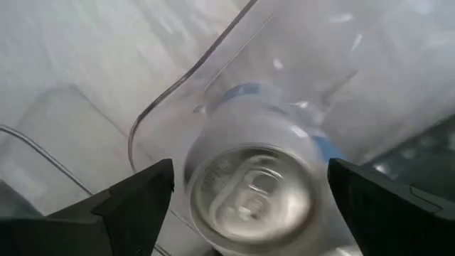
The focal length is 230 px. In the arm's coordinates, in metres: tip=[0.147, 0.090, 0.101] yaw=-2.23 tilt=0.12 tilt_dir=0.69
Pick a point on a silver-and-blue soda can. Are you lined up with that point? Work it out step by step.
Silver-and-blue soda can: pixel (252, 192)
Spot straight below the gripper: (254, 167)
Offset right in the picture ≈ 0.001 m
Offset up in the picture ≈ -0.012 m
Picture right, in the arm's axes = (cos(yaw), sin(yaw)) = (cos(-2.23), sin(-2.23)) = (-0.612, -0.790)
Picture up, in the arm's axes = (-sin(yaw), cos(yaw)) = (0.790, -0.612)
Move = offset right × picture right + offset up × picture up = 0.001 × (-0.612, -0.790) + (-0.012) × (0.790, -0.612) = (-0.010, 0.007) m
Target = tip + move = (0.147, 0.090) + (-0.010, 0.007) = (0.137, 0.097) m
Length of the move = √((-0.010)² + 0.007²) = 0.012 m
Lined up (within 0.02 m)? 0.012 < 0.02, so yes
